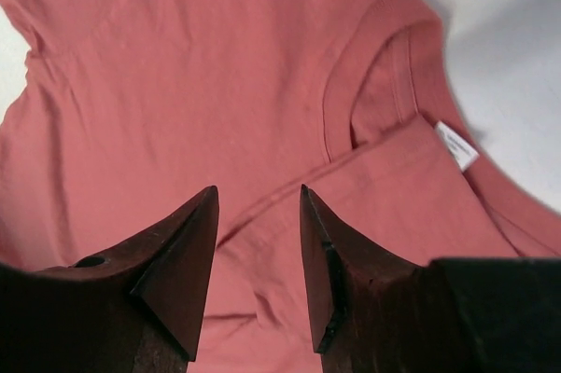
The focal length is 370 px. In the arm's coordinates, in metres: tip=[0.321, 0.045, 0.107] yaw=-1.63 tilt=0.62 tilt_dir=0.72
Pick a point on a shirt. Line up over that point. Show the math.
Shirt: pixel (179, 49)
Where the gripper would land: (331, 121)
Gap right in the image ≈ -0.113 m
Gap up in the image ≈ 0.034 m
Image right, in the arm's axes = (cos(yaw), sin(yaw)) = (cos(-1.63), sin(-1.63)) = (-0.059, -0.998)
Image up, in the arm's axes = (-sin(yaw), cos(yaw)) = (0.998, -0.059)
Move = gap right * image right + gap up * image up = -0.113 * (-0.059, -0.998) + 0.034 * (0.998, -0.059) = (0.041, 0.111) m
Goal = tip + move = (0.321, 0.045) + (0.041, 0.111) = (0.362, 0.156) m
Distance to move = sqrt(0.041^2 + 0.111^2) = 0.118 m
Lined up to begin with (within 0.02 m)? 0.118 >= 0.02, so no
